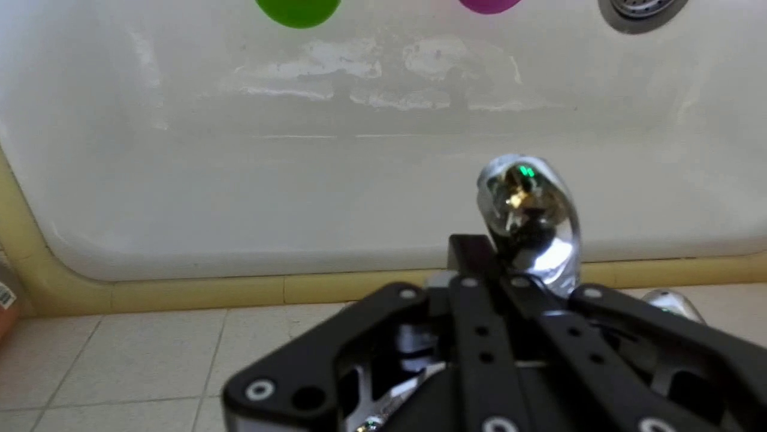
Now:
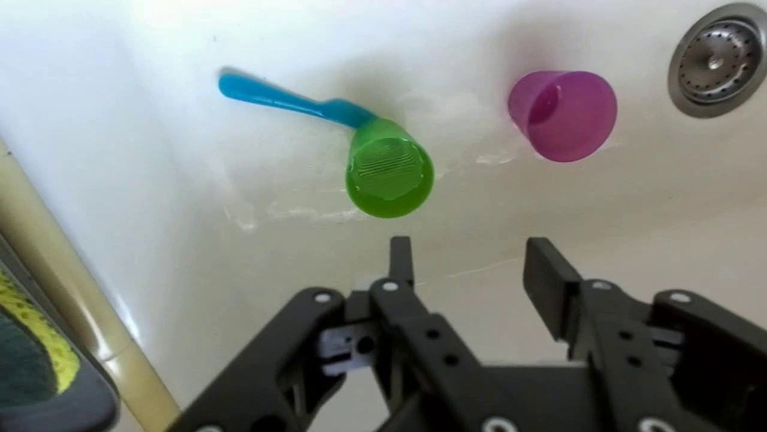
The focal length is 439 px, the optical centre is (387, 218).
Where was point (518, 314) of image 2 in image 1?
[409, 183]
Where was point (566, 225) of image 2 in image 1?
[476, 113]
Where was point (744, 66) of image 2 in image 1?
out of view
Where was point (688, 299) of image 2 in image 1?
on the gripper
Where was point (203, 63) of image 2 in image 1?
out of view
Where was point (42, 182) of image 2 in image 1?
out of view
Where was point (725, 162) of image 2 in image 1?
[632, 85]
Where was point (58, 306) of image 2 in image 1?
out of view
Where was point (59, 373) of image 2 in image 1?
out of view
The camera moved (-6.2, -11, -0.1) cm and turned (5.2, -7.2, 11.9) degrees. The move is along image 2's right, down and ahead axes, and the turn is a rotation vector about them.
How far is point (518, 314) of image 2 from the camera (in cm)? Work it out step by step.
Match in image 1: (409, 183)
Lens distortion: small
With the camera's turn undone = (409, 183) rotated by (-5.2, 7.2, -11.9) degrees = (461, 213)
Disparity in y = 213 - 314 = -101 px
Pixels from centre = 213 - 218 = -5 px
Depth = (focal length * move down - pixels from centre * move ahead) / disparity = (439 * (-11) - (-5) * (-0.1)) / (-101) = (-4829 - 0.5) / (-101) = -4829.5 / (-101) = 47.8 cm
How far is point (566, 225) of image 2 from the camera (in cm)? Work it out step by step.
Match in image 1: (476, 113)
Lens distortion: small
With the camera's turn undone = (476, 113) rotated by (-5.2, 7.2, -11.9) degrees = (512, 130)
Disparity in y = 130 - 225 = -95 px
Pixels from centre = 130 - 218 = -88 px
Depth = (focal length * move down - pixels from centre * move ahead) / disparity = (439 * (-11) - (-88) * (-0.1)) / (-95) = (-4829 - 8.8) / (-95) = -4837.8 / (-95) = 50.9 cm
